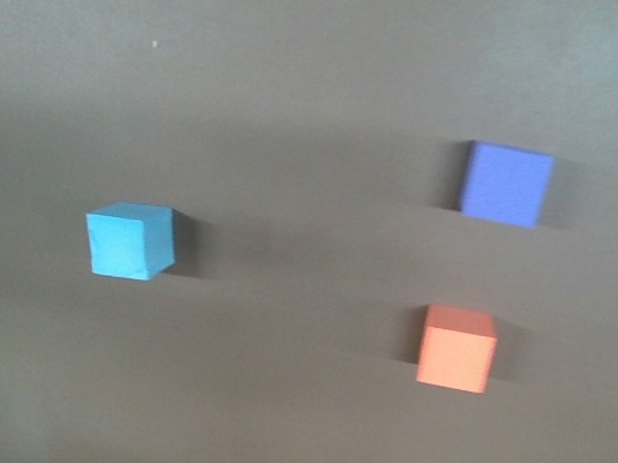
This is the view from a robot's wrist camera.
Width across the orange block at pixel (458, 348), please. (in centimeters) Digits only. 6.9
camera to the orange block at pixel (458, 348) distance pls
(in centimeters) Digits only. 49.2
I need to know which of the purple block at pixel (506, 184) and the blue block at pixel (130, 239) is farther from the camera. blue block
